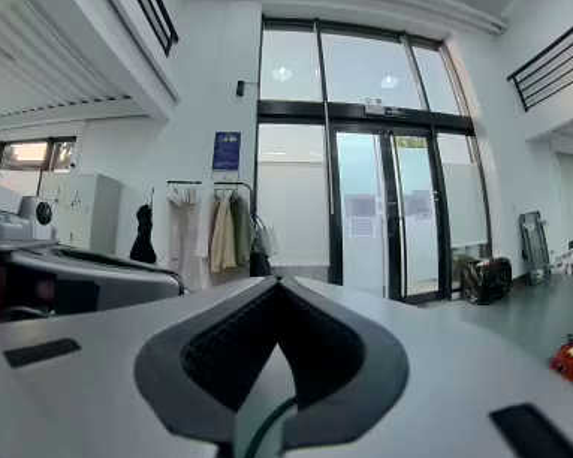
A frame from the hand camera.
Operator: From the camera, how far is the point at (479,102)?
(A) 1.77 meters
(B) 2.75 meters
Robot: B
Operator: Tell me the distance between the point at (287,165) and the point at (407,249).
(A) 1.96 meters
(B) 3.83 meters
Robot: A
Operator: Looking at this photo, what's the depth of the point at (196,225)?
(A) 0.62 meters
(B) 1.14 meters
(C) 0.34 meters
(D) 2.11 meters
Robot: D
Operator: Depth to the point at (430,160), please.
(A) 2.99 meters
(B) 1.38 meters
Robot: A
